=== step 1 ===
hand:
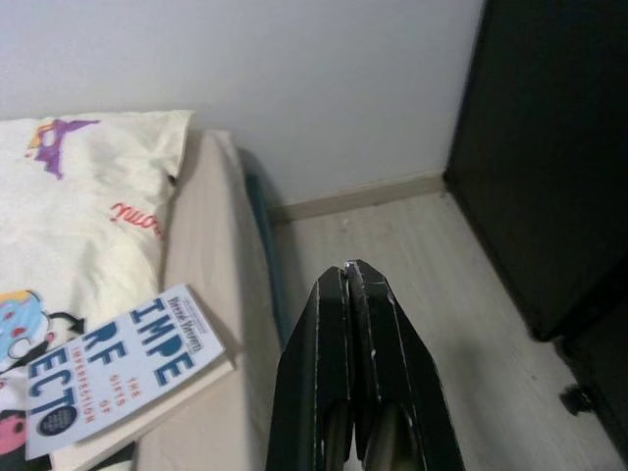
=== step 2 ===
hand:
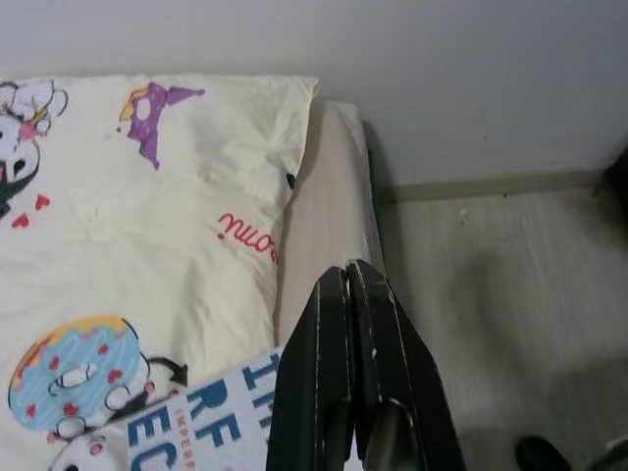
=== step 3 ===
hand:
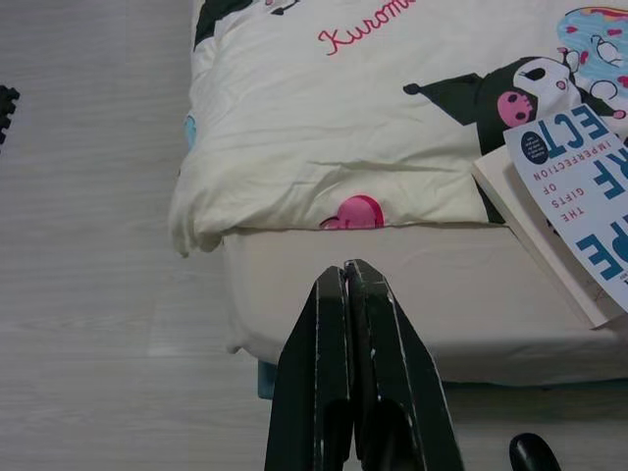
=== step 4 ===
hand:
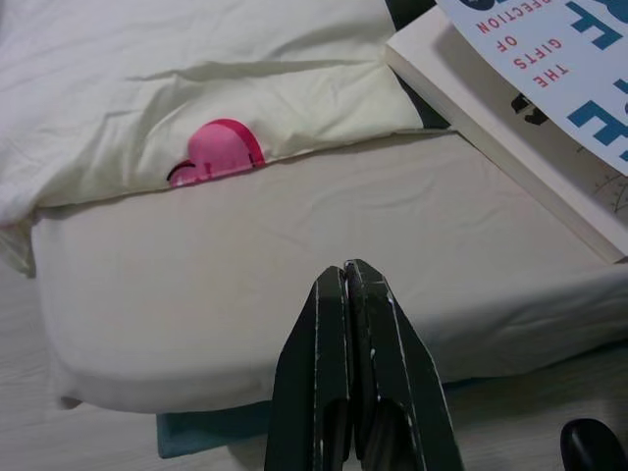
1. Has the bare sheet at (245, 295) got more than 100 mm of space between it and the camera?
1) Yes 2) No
1
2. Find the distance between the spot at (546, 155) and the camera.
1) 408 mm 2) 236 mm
2
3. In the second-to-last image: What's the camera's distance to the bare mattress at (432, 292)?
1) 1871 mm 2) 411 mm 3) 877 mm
2
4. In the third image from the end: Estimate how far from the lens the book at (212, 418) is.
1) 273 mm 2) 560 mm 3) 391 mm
3
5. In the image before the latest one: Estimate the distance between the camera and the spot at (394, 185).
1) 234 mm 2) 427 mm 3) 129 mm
2
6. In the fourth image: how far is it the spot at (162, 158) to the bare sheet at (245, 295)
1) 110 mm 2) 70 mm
1
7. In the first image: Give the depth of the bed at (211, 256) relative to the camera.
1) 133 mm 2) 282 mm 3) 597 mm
3
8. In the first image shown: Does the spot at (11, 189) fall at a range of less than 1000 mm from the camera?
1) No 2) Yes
2
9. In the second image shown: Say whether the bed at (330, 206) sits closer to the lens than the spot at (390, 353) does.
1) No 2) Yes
1
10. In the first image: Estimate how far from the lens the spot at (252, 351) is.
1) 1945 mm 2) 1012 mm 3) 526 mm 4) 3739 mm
3
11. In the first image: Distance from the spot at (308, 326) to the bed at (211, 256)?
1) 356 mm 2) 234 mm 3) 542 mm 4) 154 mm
3
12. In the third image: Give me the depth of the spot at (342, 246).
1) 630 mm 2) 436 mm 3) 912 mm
2
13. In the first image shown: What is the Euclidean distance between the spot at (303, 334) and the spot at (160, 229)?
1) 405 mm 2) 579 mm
2
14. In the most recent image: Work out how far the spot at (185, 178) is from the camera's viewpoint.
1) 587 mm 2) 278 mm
2
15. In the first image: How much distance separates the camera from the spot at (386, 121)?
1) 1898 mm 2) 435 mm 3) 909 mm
3
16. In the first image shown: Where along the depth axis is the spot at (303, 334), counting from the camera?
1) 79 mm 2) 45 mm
1
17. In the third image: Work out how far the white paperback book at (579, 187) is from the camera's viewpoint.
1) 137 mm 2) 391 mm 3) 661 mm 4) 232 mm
2
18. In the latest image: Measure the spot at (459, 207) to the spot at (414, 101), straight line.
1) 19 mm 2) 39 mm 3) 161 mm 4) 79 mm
4
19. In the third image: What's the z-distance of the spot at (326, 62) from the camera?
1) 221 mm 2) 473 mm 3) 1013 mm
2
